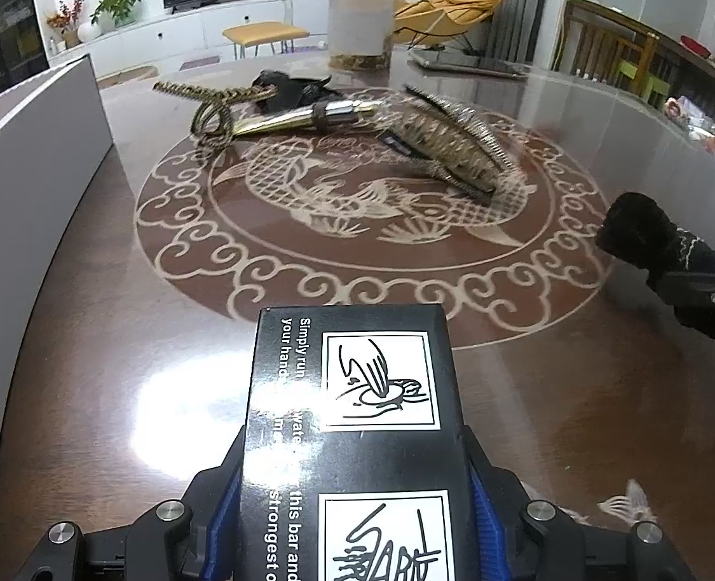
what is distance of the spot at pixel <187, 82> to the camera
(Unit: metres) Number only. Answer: 0.45
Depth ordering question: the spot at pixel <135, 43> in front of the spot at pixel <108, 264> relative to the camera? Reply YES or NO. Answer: NO
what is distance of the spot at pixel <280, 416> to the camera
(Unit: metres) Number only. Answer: 0.10
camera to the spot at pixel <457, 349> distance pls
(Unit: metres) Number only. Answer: 0.18
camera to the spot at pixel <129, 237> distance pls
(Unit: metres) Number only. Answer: 0.23
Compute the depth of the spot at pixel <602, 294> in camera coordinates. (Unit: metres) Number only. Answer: 0.21
